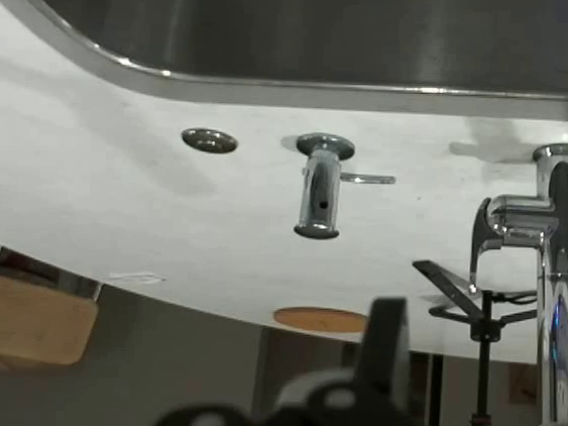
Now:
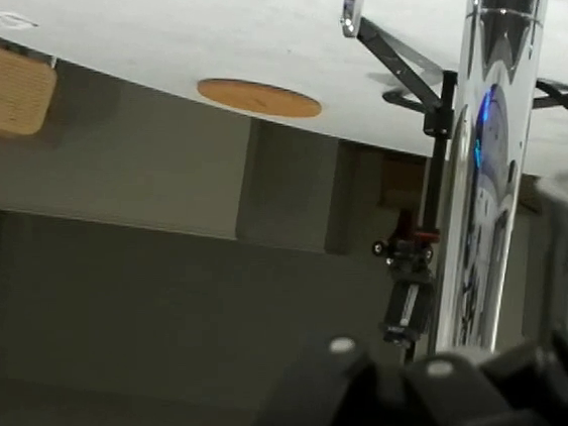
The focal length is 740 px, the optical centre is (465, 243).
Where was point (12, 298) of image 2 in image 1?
out of view
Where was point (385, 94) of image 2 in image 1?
[431, 309]
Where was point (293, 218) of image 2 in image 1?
out of view
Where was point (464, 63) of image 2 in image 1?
[541, 303]
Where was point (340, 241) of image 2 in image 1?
out of view
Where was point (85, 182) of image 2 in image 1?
[100, 406]
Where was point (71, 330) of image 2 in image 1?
out of view
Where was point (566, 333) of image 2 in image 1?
on the gripper
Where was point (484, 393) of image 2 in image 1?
on the gripper
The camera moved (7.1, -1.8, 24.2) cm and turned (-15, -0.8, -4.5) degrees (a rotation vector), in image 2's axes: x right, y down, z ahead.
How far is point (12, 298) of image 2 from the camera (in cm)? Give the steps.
Same point in image 1: out of view, so can't triangulate
Estimated depth ≈ 614.6 cm
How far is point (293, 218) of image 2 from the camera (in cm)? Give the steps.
Same point in image 1: out of view, so can't triangulate
Estimated depth ≈ 510.3 cm
